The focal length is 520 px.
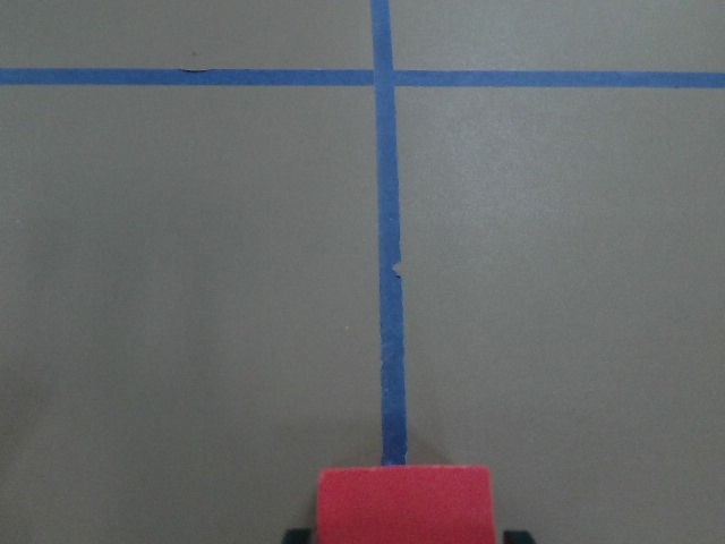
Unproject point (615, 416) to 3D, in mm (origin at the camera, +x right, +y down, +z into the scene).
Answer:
(102, 59, 210)

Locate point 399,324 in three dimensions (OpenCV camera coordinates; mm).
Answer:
(15, 23, 221)

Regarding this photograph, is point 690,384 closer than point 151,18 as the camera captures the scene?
Yes

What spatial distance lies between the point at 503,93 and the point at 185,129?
0.524 ft

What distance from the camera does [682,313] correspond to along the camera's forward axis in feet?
0.74

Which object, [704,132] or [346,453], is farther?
[704,132]

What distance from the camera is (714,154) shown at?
25.5cm

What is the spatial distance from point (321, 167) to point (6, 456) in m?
0.17

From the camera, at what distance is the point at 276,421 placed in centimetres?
20.6

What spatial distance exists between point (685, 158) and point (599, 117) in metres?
0.04

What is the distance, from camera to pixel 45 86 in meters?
0.26

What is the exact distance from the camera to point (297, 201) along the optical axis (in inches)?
9.50

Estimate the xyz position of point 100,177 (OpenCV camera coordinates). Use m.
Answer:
(-0.122, -0.043, 0.243)

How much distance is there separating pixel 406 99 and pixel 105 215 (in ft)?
0.50

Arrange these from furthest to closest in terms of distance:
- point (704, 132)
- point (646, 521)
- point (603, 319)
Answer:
point (704, 132), point (603, 319), point (646, 521)

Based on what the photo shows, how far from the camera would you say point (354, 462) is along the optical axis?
20.1 centimetres

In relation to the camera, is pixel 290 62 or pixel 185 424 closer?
pixel 185 424

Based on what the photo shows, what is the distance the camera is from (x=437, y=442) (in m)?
0.20

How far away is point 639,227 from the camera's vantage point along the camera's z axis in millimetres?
241

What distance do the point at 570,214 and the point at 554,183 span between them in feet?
0.06

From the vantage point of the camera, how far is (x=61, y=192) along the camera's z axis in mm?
240

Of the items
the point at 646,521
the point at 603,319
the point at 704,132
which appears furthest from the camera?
the point at 704,132

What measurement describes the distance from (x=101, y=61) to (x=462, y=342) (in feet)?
0.75
